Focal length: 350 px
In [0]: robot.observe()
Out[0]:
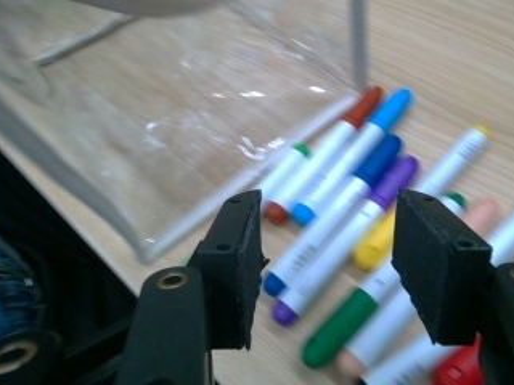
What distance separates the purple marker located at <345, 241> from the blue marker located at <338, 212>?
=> around 1.9 centimeters
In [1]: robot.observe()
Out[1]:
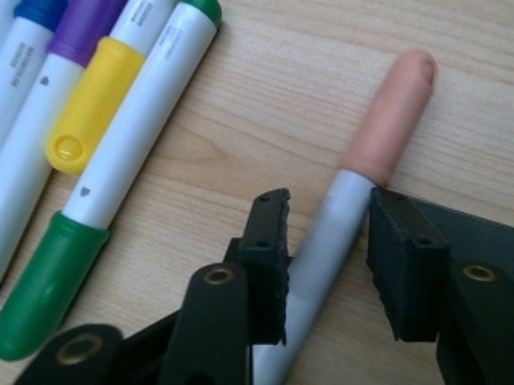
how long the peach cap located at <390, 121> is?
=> around 4.7 centimeters
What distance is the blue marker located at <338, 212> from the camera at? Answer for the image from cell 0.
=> around 21.3 centimeters
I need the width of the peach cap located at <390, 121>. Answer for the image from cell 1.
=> around 1.6 centimeters
